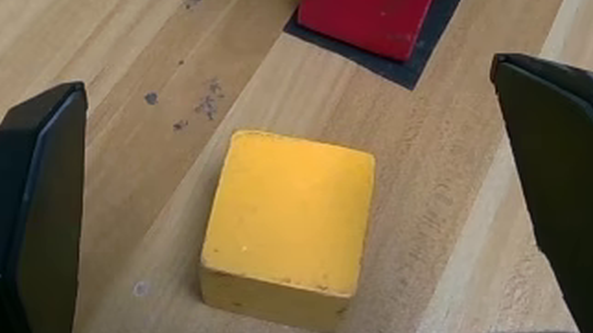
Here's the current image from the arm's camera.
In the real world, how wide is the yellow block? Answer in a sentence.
To grasp the yellow block, the gripper must open about 0.039 m.

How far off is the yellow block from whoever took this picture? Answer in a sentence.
The z-distance from the camera to the yellow block is 0.179 m.

